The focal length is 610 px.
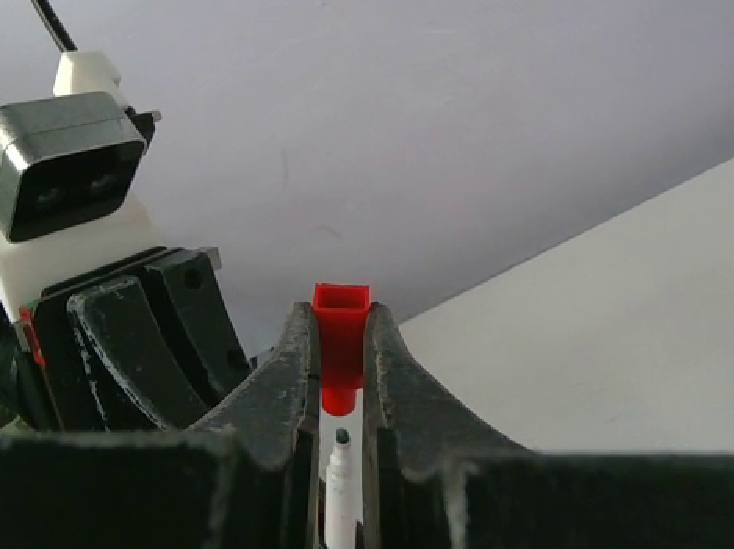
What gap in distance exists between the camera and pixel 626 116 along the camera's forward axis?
735mm

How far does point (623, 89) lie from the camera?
71.8 centimetres

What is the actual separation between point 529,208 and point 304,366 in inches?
27.92

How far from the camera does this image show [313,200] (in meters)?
0.711

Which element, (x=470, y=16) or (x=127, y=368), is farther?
(x=470, y=16)

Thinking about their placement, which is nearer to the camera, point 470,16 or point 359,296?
point 359,296

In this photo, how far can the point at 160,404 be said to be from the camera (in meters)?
0.193

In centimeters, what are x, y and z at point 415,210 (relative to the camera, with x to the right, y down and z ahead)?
(5.9, -7.8, 74.2)

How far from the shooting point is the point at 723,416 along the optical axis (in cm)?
48.0

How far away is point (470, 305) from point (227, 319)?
0.515 m

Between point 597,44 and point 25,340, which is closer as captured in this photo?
point 25,340

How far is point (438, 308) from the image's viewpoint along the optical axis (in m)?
0.725

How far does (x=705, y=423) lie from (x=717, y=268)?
0.611 ft

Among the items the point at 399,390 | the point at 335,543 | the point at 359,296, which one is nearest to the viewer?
the point at 399,390

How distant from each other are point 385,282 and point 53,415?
59.7cm

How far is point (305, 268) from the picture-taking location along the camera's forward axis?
2.469ft

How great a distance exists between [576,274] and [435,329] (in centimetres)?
16.6

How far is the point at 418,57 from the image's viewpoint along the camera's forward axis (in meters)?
0.653

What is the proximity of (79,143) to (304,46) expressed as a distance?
19.26 inches

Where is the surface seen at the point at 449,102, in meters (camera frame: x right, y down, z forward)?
(0.094, -0.195, 0.684)

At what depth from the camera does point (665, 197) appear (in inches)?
28.10

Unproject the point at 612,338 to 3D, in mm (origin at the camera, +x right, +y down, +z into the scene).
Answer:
(232, 60, 583)

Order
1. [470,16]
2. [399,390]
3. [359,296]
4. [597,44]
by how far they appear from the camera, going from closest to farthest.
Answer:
[399,390] → [359,296] → [470,16] → [597,44]
